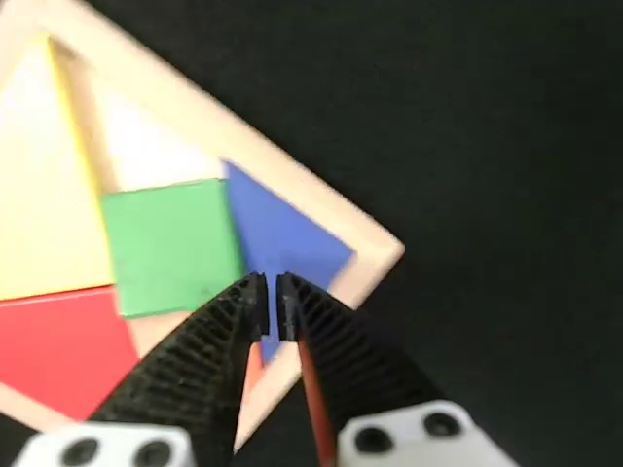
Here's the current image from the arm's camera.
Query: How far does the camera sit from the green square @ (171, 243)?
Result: 13.3 cm
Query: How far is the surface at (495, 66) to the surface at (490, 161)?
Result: 2.9 cm
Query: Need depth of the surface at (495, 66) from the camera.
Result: 13.4 cm
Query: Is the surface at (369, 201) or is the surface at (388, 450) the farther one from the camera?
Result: the surface at (369, 201)
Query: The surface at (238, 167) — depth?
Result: 13.3 cm
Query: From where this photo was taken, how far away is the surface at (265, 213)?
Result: 13.7 cm
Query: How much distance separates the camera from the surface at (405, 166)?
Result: 14.0 cm
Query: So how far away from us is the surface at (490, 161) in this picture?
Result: 14.2 cm
